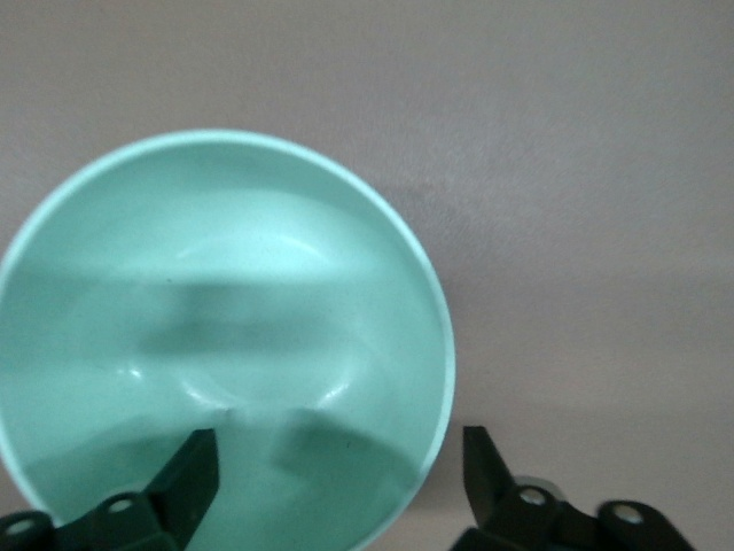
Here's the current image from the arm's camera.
> How deep is the green bowl at (x=215, y=278) relative to the fingertips, in the gripper's pointing direction?
about 1.4 cm
> How far should you strafe to line up with the green bowl at (x=215, y=278)?
left by 4.9 cm
> wrist camera: gripper needs up or down to point at the green bowl at (x=215, y=278)?
up
